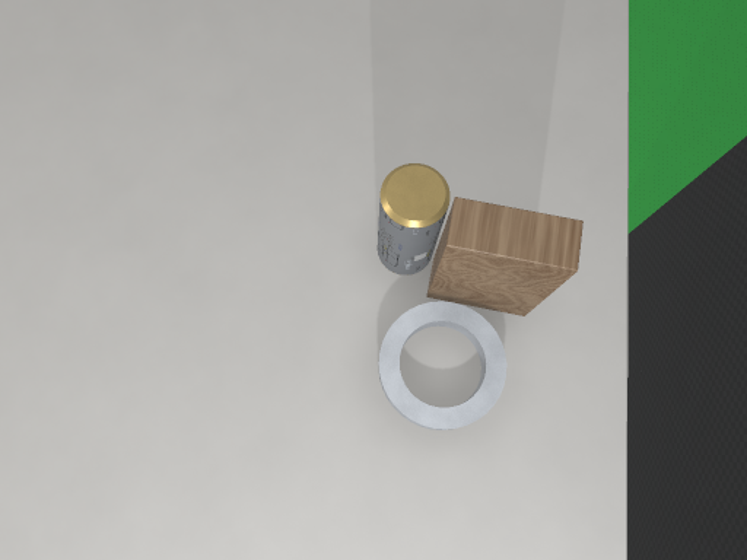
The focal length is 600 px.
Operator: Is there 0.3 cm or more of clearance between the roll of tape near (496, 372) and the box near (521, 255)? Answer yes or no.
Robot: Yes
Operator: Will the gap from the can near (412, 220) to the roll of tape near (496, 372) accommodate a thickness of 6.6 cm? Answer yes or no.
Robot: No
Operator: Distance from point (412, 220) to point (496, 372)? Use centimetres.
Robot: 16.7
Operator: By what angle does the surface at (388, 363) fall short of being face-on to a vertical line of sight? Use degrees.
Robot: 0
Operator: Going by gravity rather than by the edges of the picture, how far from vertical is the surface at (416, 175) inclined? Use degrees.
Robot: 90
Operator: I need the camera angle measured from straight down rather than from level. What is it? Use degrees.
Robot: 16
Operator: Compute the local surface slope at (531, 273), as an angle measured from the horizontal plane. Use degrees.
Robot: 90
